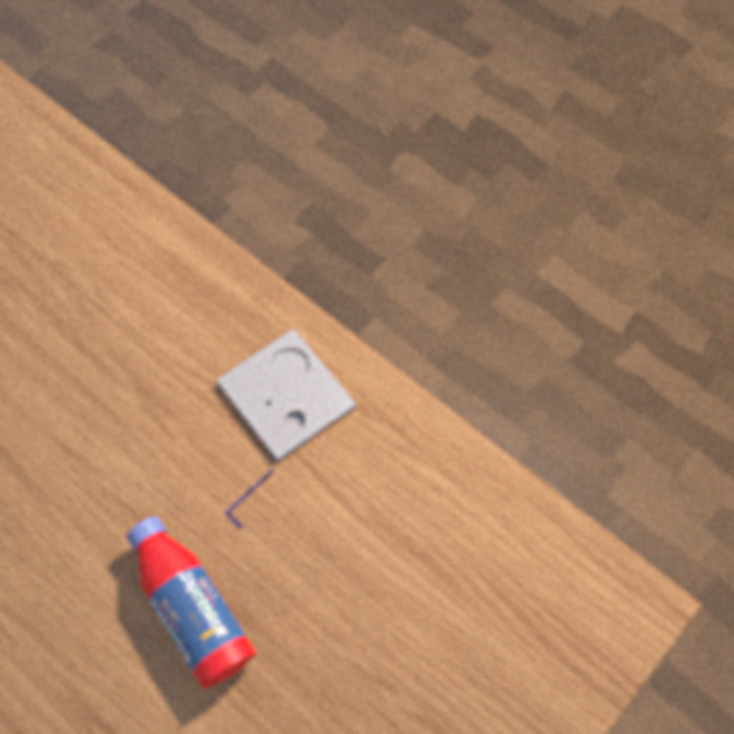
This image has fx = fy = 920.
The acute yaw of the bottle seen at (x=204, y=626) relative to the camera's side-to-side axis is 55°.
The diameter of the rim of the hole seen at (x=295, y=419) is 0.018m.
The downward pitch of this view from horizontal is 65°.
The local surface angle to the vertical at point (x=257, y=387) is 89°.
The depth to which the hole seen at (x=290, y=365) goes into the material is 0.004m.
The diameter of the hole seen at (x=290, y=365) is 0.035m.
